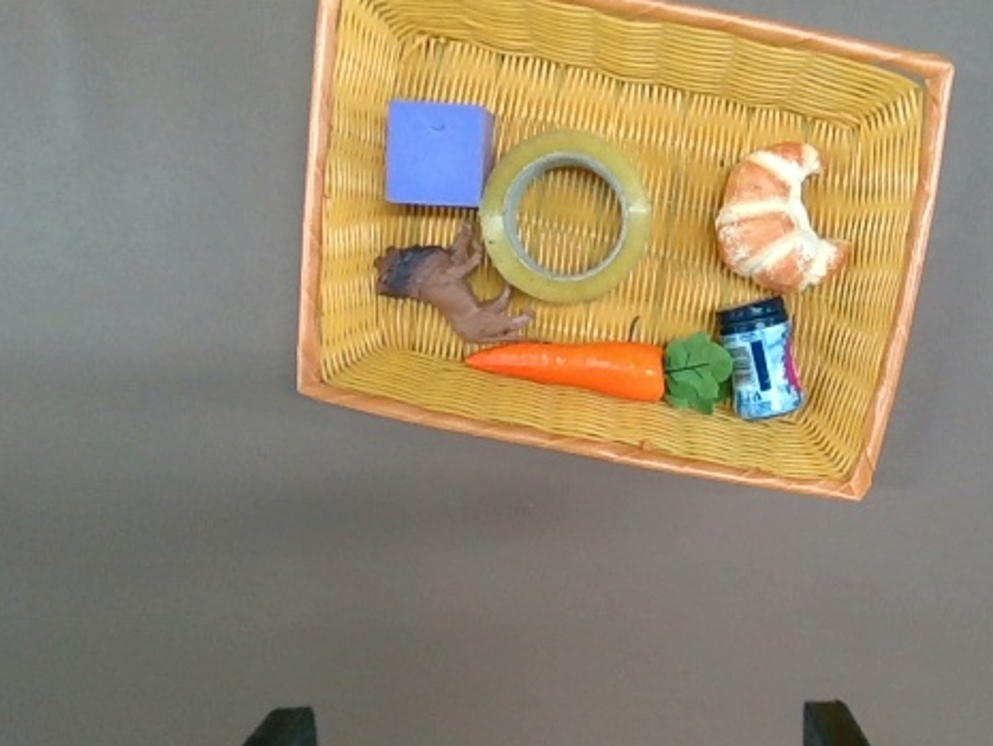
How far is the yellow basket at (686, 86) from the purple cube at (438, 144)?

approx. 170mm

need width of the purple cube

approx. 65mm

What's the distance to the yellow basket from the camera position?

approx. 552mm

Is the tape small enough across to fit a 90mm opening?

no

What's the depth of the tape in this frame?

approx. 542mm

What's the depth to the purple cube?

approx. 512mm

